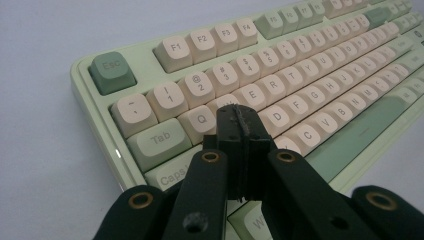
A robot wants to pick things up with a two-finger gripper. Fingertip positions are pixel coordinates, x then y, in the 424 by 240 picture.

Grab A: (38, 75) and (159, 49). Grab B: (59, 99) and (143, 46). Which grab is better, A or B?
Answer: B

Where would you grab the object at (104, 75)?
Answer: [[74, 90], [143, 59]]

